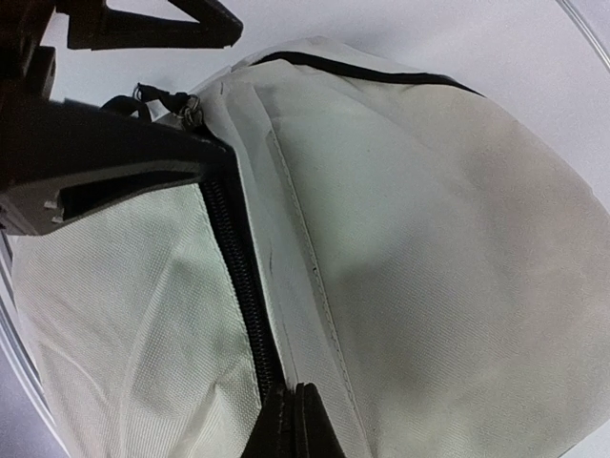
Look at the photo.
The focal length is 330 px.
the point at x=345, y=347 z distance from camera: 5.9 inches.
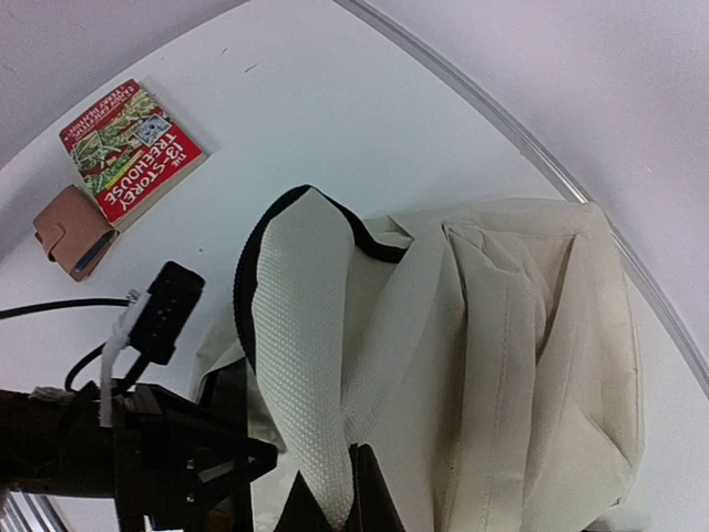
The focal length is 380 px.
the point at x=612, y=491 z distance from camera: 10.7 inches.
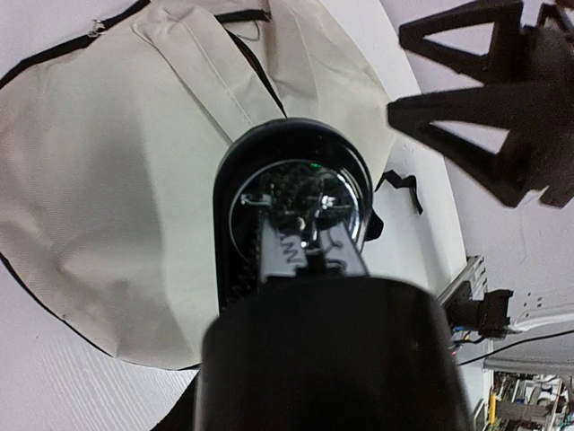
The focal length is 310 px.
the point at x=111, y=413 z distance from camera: 8.3 inches.
